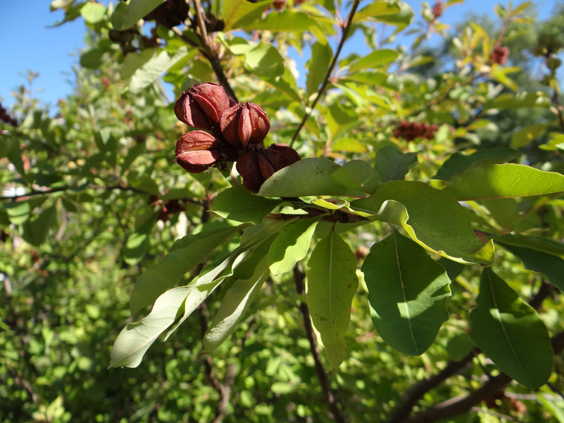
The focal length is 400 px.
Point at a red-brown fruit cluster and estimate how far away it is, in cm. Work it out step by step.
Location: (227, 136)
Endpoints: (177, 103), (279, 168)
Apparent size = √((279 − 177)² + (168 − 103)²) = 121 px
Real size ≈ 4.1 cm
Distance from the camera = focal length × real size ÷ apparent size = 400 × 4.1 ÷ 121 = 13.6 cm
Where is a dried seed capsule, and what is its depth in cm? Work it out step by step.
Location: (202, 105)
Endpoints: (176, 116), (227, 94)
Apparent size = √((227 − 176)² + (116 − 94)²) = 56 px
Real size ≈ 1.9 cm
Distance from the camera = focal length × real size ÷ apparent size = 400 × 1.9 ÷ 56 = 13.6 cm
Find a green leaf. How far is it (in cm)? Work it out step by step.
Location: (170, 312)
Endpoints: (109, 363), (247, 245)
Apparent size = √((247 − 109)² + (363 − 245)²) = 182 px
Real size ≈ 5.3 cm
Distance from the camera = focal length × real size ÷ apparent size = 400 × 5.3 ÷ 182 = 11.6 cm
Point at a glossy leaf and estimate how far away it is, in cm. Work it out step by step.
Location: (428, 219)
Endpoints: (375, 192), (493, 254)
Apparent size = √((493 − 375)² + (254 − 192)²) = 133 px
Real size ≈ 3.9 cm
Distance from the camera = focal length × real size ÷ apparent size = 400 × 3.9 ÷ 133 = 11.7 cm
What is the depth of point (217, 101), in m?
0.139
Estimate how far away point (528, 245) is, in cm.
14.1
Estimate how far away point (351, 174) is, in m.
0.127
